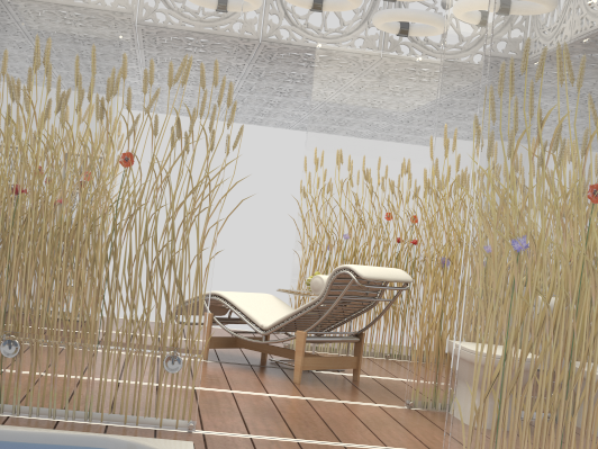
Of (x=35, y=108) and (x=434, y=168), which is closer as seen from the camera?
(x=35, y=108)

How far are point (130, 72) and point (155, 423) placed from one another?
1.60 m

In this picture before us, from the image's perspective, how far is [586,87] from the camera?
138 inches

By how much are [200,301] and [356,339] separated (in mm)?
2534

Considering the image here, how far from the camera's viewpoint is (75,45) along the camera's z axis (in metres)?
4.50

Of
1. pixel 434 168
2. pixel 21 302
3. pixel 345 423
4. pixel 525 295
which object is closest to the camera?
pixel 525 295

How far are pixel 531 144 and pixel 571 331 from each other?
665 millimetres

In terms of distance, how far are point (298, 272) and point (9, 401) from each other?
165 inches

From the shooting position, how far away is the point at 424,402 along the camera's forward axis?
19.7 feet

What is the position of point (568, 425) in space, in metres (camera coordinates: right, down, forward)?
(0.93, 0.70, 3.50)

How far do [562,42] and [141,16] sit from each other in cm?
197

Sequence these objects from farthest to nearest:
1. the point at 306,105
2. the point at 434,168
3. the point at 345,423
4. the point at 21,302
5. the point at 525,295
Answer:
the point at 306,105 → the point at 434,168 → the point at 345,423 → the point at 21,302 → the point at 525,295

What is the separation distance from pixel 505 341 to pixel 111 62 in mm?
2205

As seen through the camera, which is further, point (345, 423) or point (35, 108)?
point (345, 423)

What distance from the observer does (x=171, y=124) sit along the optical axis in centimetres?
456

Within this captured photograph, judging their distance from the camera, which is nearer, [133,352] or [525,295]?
[525,295]

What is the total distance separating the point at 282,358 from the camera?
7770 millimetres

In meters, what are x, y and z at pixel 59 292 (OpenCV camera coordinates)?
(-1.08, 0.30, 4.49)

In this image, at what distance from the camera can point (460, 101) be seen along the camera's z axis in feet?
19.8

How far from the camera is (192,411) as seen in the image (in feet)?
15.0

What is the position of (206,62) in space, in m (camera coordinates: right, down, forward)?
(-0.43, -0.75, 4.58)

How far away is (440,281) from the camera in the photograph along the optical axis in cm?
601

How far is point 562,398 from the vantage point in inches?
138
